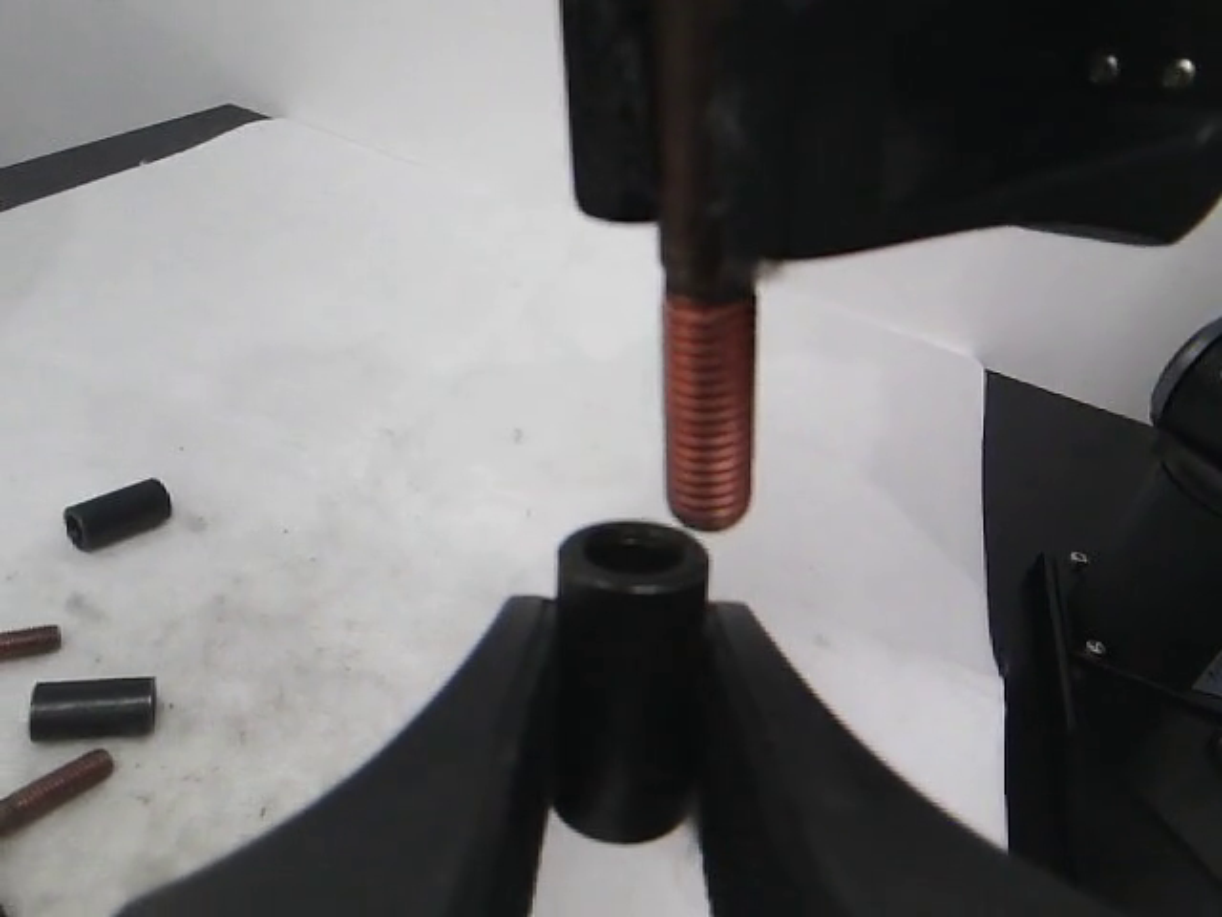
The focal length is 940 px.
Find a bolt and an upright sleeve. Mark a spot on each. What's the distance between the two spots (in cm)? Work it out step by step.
Bolt: at (707, 409), depth ≈ 9.7 cm
Upright sleeve: at (631, 595), depth ≈ 10.1 cm
Gap in the image plane ≈ 2.1 cm
Depth gap = 10.1 - 9.7 = 0.4 cm
Straight-line distance = sqrt(gap in the image plane^2 + depth gap^2) = sqrt(2.1^2 + 0.4^2) = 2.1 cm
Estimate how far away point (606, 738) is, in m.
0.106
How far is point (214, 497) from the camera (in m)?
0.404
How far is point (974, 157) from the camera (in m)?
0.096
